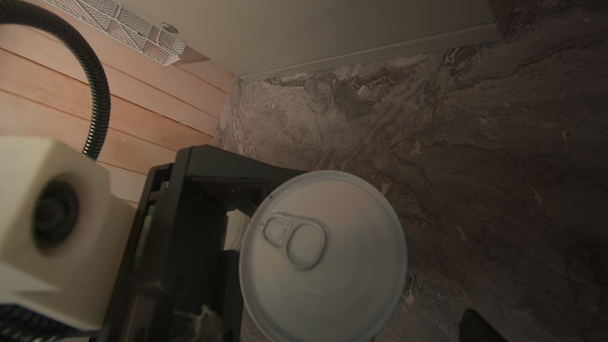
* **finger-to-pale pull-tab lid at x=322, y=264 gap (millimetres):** 32
